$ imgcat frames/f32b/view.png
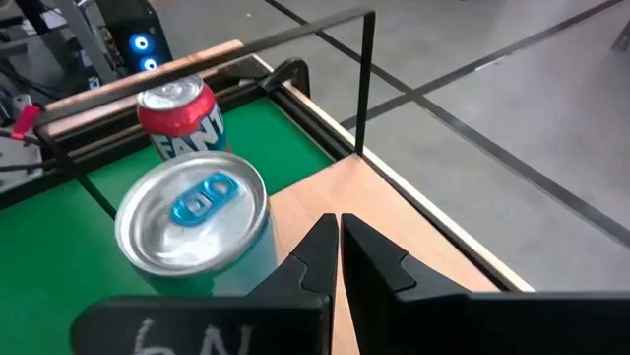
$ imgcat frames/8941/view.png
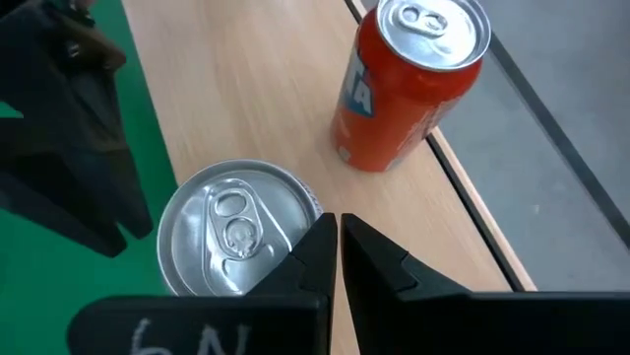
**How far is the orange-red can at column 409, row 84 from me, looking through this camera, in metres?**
About 0.15 m

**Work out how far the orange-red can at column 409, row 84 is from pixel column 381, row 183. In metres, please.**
About 0.11 m

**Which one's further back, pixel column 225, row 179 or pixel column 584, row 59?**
Pixel column 584, row 59

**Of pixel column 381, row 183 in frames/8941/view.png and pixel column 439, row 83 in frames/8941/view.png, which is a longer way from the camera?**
Pixel column 381, row 183 in frames/8941/view.png

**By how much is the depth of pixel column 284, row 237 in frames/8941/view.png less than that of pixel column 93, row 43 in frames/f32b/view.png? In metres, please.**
1.10 m

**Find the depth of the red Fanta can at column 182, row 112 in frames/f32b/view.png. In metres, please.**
About 0.25 m

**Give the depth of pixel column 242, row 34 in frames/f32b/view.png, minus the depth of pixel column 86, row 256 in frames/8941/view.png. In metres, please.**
2.20 m

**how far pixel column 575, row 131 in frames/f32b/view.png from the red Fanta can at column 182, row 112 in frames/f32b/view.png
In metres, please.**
About 1.91 m

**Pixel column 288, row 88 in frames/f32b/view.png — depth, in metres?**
About 0.45 m

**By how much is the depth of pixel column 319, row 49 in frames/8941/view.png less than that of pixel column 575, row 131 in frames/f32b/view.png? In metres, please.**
1.26 m

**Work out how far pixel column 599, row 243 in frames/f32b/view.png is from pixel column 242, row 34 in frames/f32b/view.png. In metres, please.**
About 2.45 m

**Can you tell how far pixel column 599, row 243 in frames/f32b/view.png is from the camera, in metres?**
About 1.16 m

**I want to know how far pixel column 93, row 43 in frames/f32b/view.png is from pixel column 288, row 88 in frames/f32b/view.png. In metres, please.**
About 1.17 m

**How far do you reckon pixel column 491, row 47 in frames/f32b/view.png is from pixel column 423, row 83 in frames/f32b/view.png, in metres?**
About 0.65 m

